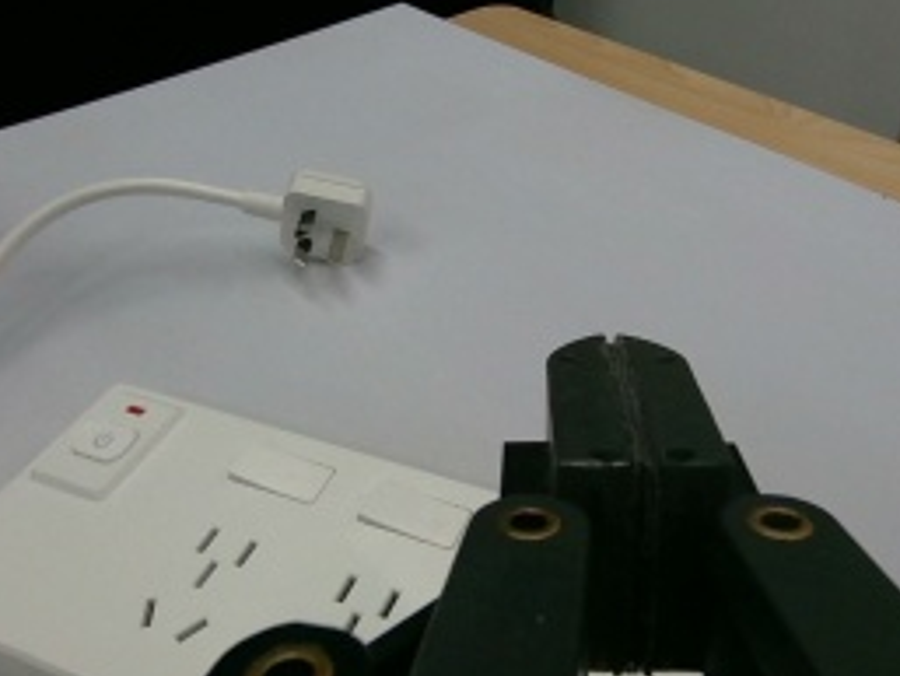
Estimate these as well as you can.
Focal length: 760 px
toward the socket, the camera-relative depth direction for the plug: closer
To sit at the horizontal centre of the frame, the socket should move right.
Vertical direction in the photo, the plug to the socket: down.
